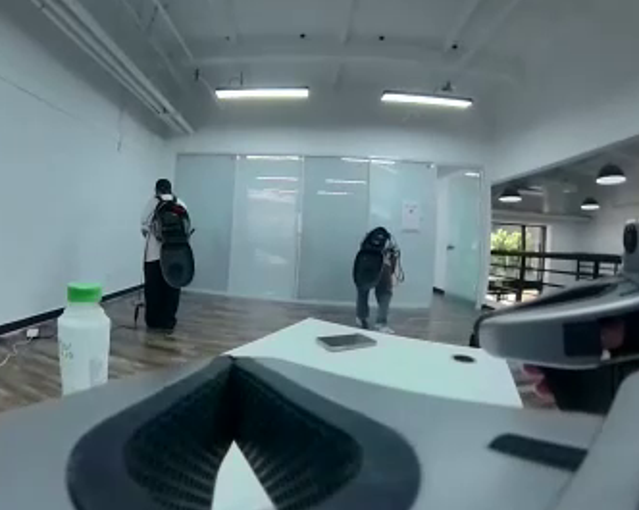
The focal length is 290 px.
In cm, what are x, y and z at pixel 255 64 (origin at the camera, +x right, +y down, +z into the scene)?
(-81.8, -283.2, 371.1)

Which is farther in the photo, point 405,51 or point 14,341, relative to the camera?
point 405,51

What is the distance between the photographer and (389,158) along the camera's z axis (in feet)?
15.481

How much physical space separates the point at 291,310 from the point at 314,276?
2.472ft

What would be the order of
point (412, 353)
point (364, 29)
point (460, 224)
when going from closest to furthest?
point (412, 353), point (364, 29), point (460, 224)

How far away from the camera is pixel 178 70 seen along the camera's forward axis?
335.3 cm

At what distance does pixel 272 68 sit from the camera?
3844 millimetres

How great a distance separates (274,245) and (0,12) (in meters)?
4.402

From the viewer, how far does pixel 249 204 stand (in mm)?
4525

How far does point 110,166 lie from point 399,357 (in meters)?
3.590

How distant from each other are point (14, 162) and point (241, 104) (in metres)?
3.682

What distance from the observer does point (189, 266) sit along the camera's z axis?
8.052ft

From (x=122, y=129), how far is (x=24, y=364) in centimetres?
296.1

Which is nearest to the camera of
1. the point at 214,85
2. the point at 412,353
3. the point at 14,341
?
the point at 412,353

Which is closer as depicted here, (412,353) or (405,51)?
(412,353)

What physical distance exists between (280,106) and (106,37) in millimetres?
3072

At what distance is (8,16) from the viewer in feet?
3.042

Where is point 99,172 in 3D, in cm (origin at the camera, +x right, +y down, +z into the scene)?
(-244.4, -92.0, 255.6)

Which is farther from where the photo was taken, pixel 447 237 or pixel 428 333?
pixel 447 237

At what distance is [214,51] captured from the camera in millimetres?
3241

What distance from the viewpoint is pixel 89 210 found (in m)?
2.488

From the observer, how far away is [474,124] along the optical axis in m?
4.837

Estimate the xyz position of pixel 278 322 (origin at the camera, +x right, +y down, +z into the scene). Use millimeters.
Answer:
(-485, 839, 3578)
